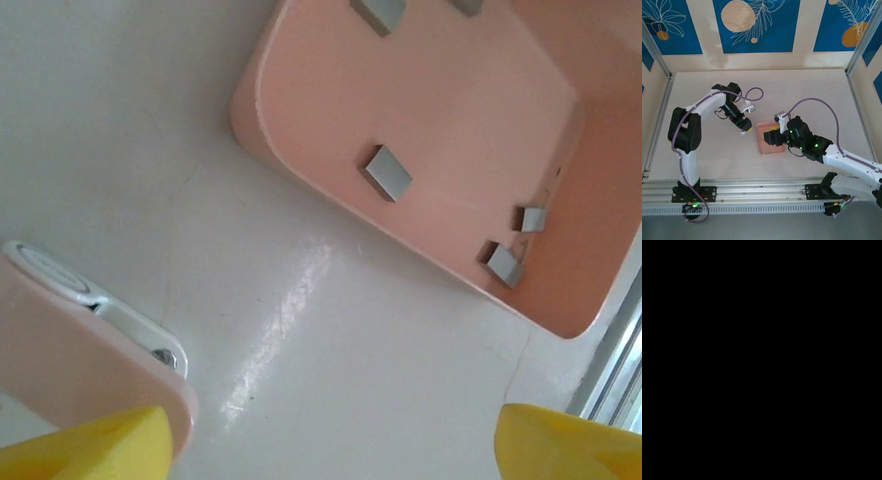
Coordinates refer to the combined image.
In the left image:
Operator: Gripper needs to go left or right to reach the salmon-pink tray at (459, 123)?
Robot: right
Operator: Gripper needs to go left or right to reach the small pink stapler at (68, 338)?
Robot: left
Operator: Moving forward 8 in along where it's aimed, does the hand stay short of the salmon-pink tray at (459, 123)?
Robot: No.
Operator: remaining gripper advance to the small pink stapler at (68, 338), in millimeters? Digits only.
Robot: 14
